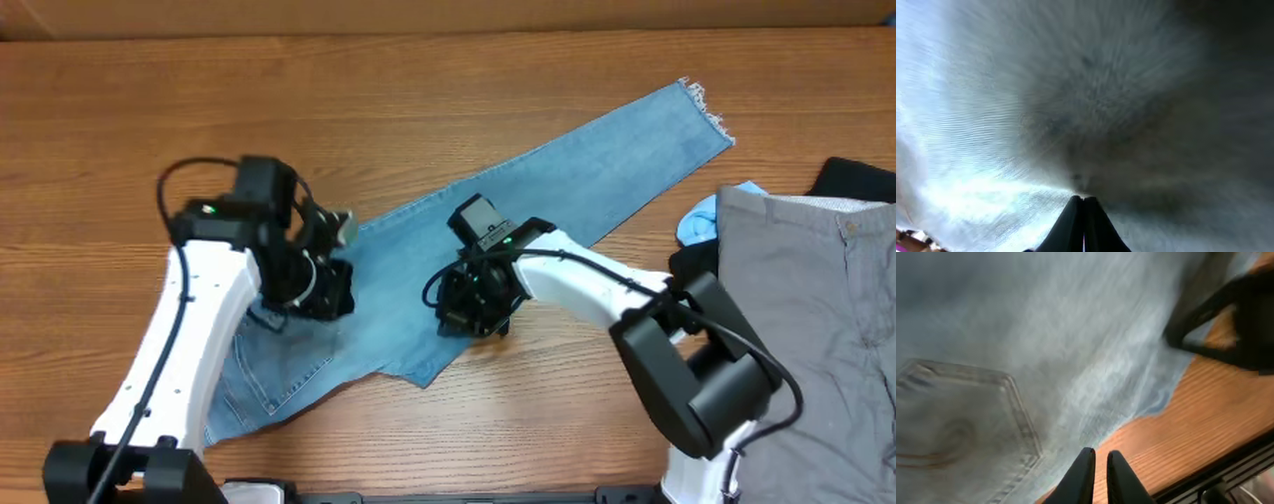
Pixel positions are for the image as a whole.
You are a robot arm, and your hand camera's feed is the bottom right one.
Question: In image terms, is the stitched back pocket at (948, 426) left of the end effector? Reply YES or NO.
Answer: YES

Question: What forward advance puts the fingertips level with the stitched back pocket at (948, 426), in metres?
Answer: 0.083 m more.

